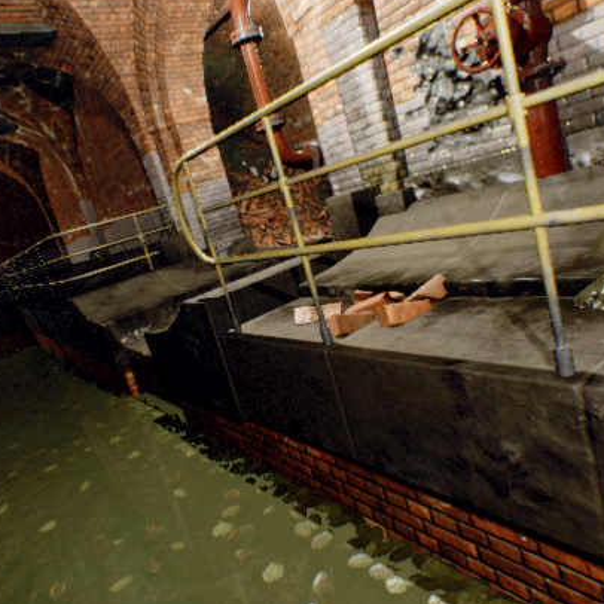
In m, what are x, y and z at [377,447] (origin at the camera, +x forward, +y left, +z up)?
(2.60, -0.39, -0.77)

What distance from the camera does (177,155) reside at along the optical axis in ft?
26.1

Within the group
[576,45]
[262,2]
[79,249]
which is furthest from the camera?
[79,249]

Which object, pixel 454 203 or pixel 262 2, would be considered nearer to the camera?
pixel 454 203

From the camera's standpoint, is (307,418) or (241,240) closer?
(307,418)

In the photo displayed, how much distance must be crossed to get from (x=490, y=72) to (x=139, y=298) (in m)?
5.57

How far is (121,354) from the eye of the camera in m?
6.39

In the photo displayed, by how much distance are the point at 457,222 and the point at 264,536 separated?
332cm

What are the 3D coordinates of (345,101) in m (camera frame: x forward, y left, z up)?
(4.61, -0.41, 1.94)

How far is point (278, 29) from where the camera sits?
1049 centimetres

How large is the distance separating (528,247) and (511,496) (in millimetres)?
1574

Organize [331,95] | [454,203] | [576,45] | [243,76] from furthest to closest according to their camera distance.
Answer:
[243,76], [331,95], [454,203], [576,45]

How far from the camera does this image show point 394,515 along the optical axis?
281 cm

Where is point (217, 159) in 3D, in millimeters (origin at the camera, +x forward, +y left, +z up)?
(8137, 1490, 2481)

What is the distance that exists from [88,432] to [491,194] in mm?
10756

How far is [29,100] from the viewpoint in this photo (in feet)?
33.2

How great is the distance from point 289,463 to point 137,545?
6.84m

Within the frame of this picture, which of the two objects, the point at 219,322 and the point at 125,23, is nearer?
the point at 219,322

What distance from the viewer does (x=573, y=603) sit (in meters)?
2.08

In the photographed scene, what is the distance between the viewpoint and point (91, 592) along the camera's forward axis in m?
8.45

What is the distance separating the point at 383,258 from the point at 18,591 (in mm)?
10462

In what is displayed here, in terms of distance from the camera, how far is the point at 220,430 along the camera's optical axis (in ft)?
14.6

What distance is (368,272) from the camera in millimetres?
3719
